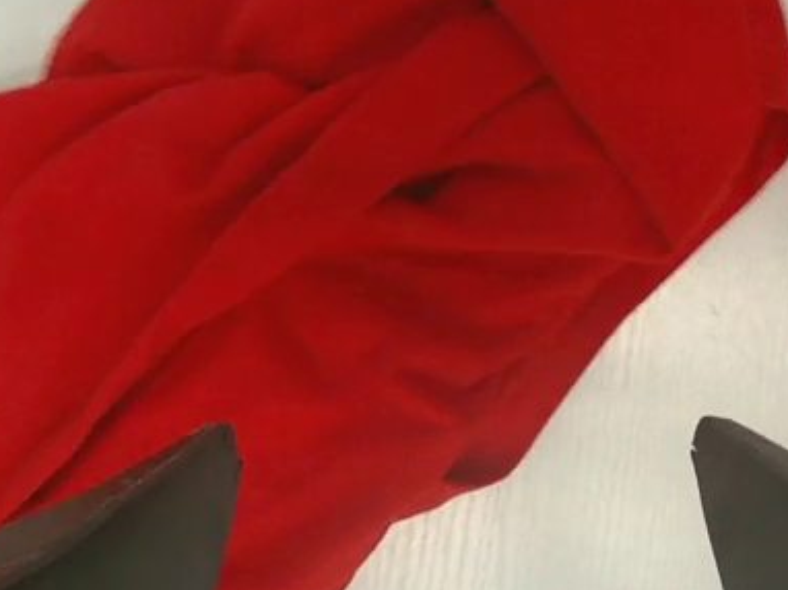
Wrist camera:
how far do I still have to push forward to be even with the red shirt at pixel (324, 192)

around 14 centimetres

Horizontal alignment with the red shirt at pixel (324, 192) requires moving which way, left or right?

left

